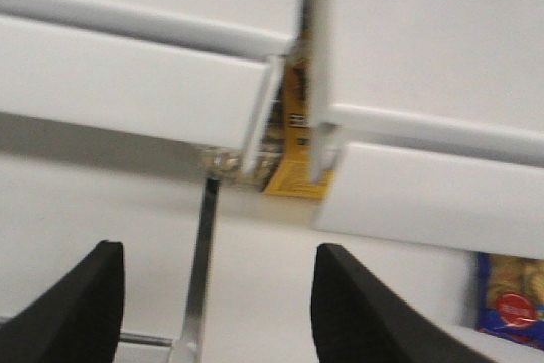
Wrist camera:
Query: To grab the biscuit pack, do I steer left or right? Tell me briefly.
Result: I'd say right.
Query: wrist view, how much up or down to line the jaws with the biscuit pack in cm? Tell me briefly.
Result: Target offset 17.4 cm down.
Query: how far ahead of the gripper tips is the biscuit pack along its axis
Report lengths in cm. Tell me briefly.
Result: Around 24.4 cm forward.
